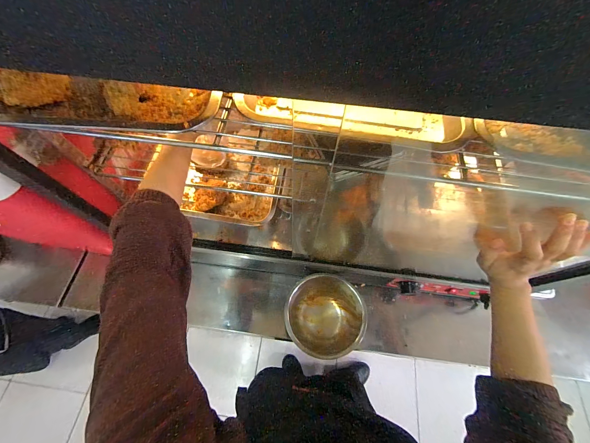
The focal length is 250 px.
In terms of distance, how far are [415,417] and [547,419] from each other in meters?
1.087

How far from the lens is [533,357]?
1.130 ft

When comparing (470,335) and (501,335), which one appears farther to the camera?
(470,335)

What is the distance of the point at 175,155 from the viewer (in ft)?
1.169

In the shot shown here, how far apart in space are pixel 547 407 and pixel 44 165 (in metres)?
0.783

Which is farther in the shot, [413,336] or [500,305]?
[413,336]

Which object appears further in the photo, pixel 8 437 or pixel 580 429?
pixel 8 437

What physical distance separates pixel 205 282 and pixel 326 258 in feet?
0.994

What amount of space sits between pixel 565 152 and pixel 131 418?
1.622 ft

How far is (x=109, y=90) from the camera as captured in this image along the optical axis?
274mm

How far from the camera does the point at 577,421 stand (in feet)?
3.643

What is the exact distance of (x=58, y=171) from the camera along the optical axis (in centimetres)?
42.9

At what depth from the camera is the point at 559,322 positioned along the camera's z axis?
64.5 centimetres

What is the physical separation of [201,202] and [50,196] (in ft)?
0.767

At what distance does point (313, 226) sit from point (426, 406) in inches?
43.86

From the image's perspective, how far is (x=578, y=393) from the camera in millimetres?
1141

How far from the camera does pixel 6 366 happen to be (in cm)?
96.1

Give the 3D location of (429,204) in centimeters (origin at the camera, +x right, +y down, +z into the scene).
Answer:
(29.1, -3.8, 55.3)

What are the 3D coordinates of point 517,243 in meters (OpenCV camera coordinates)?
(0.267, 0.027, 0.306)

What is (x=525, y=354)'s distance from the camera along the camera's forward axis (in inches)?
13.70

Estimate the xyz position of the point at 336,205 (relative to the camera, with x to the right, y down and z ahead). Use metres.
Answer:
(0.095, -0.038, 0.587)

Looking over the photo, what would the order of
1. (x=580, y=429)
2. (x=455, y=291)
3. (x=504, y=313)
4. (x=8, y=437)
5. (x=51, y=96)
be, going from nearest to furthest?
(x=51, y=96) → (x=504, y=313) → (x=455, y=291) → (x=580, y=429) → (x=8, y=437)

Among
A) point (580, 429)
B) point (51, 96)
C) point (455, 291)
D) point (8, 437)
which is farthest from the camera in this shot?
point (8, 437)
